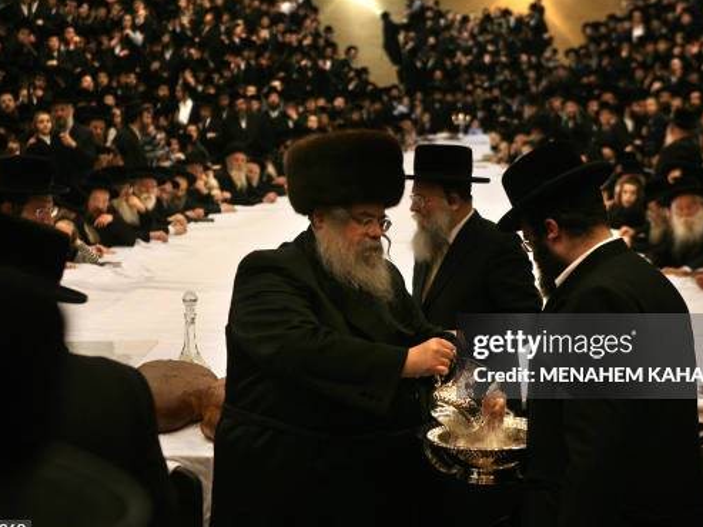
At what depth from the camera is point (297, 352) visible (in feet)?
8.66

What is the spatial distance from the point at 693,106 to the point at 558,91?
6.99m

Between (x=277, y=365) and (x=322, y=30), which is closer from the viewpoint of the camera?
(x=277, y=365)

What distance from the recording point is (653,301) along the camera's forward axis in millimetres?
2488

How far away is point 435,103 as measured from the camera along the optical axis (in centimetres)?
2660

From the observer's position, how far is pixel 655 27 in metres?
24.9

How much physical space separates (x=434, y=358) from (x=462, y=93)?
25.3 metres

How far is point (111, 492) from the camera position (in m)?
1.34

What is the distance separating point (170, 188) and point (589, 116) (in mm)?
9840

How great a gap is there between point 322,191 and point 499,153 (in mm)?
18714

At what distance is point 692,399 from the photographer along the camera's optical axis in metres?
2.56

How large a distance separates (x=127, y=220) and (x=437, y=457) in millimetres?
8428

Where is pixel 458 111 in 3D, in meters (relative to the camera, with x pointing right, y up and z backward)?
(2.61, 3.71, -26.66)

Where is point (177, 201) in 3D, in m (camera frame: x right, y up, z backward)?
(-1.99, 0.71, -12.56)

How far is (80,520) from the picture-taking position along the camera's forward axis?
130 cm

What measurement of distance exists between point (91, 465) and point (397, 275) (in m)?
1.80

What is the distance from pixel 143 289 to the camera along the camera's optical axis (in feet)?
27.9

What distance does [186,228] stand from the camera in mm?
11897

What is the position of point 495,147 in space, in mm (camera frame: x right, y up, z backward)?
(2922, 2358, -22130)

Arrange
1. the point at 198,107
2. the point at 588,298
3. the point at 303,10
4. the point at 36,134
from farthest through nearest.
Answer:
the point at 303,10, the point at 198,107, the point at 36,134, the point at 588,298

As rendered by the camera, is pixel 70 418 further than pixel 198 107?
No

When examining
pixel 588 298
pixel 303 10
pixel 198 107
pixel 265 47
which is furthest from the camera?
pixel 303 10

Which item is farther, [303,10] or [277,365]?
[303,10]
